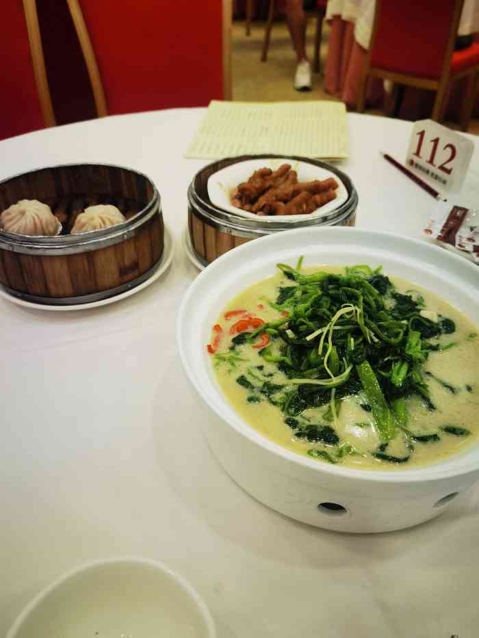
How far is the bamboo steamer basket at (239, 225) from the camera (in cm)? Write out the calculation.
Edges: (187, 233), (355, 186)
Physical span: about 18.8 cm
Span in the image = sqrt((355 - 187)^2 + (233 - 186)^2) = 174 px
Focal length: about 500 px
Depth = focal length * physical span / span in the image = 500 * 18.8 / 174 = 54.0 cm
